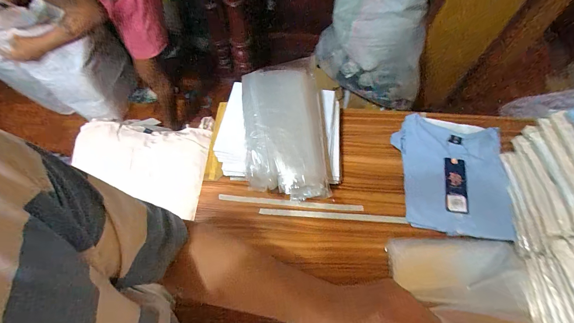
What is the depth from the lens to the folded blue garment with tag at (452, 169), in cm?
58.3
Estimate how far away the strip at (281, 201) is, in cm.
59.0
